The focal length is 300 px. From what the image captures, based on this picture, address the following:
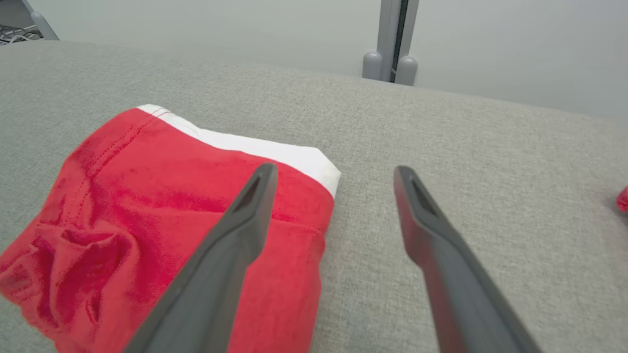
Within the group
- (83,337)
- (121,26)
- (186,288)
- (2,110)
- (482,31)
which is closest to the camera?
(186,288)

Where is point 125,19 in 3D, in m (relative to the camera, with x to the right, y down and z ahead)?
(-0.465, -0.388, 0.735)

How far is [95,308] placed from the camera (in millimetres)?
154

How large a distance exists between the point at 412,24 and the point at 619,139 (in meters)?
0.367

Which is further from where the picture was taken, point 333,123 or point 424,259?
point 333,123

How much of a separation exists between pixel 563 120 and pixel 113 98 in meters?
0.470

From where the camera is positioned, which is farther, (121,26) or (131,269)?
(121,26)

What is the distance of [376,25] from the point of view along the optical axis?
527mm

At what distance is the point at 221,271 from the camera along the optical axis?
70 millimetres

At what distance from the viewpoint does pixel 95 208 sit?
0.175m

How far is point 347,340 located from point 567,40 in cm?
56.9

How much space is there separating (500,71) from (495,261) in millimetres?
472

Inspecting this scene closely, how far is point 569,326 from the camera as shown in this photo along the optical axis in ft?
0.522

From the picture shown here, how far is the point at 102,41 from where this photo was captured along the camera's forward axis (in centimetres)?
82.8

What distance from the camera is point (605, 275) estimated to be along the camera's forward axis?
0.570 ft

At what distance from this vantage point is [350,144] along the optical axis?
0.257 meters

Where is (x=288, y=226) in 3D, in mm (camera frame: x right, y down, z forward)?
(-14, 27, 167)

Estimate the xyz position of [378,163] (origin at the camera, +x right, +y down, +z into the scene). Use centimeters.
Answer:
(5.2, -1.1, 24.1)

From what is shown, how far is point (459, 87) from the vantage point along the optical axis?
22.24 inches

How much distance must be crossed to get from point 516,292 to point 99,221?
0.791 feet

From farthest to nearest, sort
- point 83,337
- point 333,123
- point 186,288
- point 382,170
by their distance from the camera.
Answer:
point 333,123
point 382,170
point 83,337
point 186,288

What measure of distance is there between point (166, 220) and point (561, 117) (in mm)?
365

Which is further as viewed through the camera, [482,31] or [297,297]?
[482,31]
